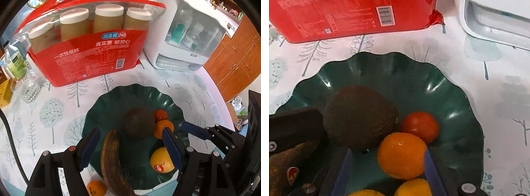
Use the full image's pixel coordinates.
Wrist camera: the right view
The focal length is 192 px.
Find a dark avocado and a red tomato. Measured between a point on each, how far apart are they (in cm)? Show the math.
Dark avocado: at (360, 116), depth ≈ 16.9 cm
Red tomato: at (420, 125), depth ≈ 17.8 cm
Offset across the image ≈ 5.5 cm
Depth offset = 17.8 - 16.9 = 0.9 cm
Total distance = √(offset across the image² + depth offset²) = √(5.5² + 0.9²) = 5.6 cm
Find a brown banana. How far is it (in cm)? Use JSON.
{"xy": [284, 168], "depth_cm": 16.2}
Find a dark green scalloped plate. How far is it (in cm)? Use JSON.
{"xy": [449, 86], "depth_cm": 20.2}
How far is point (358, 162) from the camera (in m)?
0.192
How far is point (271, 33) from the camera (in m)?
0.371
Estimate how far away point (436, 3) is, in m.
0.327
